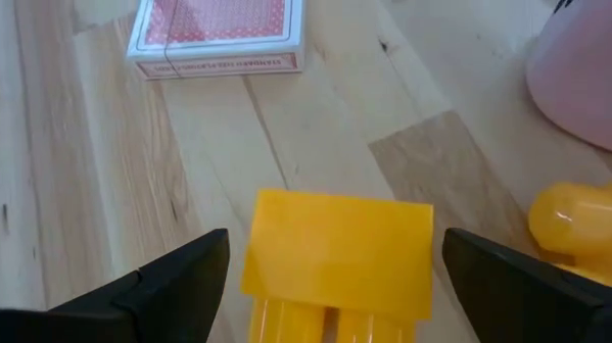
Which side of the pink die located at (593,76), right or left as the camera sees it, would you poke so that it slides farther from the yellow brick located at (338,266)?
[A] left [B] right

A

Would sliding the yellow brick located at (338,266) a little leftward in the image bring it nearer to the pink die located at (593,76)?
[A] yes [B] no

B

